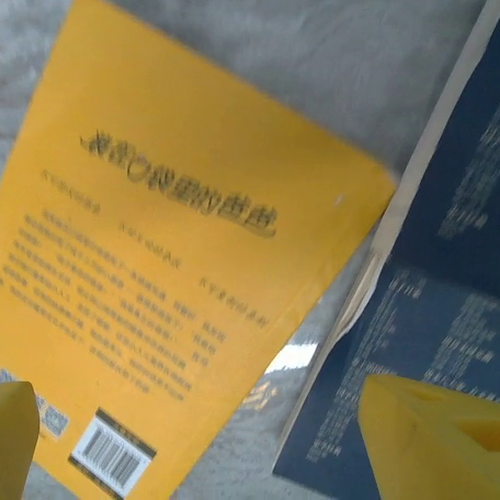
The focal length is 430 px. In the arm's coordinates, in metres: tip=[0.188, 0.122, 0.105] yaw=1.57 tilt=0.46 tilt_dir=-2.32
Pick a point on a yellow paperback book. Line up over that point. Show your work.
Yellow paperback book: pixel (171, 259)
Spot straight below the gripper: (266, 300)
Error right in the picture ≈ -0.039 m
Error up in the picture ≈ 0.015 m
Picture right, in the arm's axes = (cos(yaw), sin(yaw)) = (cos(1.57), sin(1.57)) = (0.001, 1.000)
Picture up, in the arm's axes = (-sin(yaw), cos(yaw)) = (-1.000, 0.001)
Move = error right × picture right + error up × picture up = -0.039 × (0.001, 1.000) + 0.015 × (-1.000, 0.001) = (-0.015, -0.039) m
Target = tip + move = (0.188, 0.122) + (-0.015, -0.039) = (0.173, 0.083) m
Length of the move = √((-0.015)² + (-0.039)²) = 0.042 m
Lined up already (within 0.02 m)? 0.042 ≥ 0.02, so no
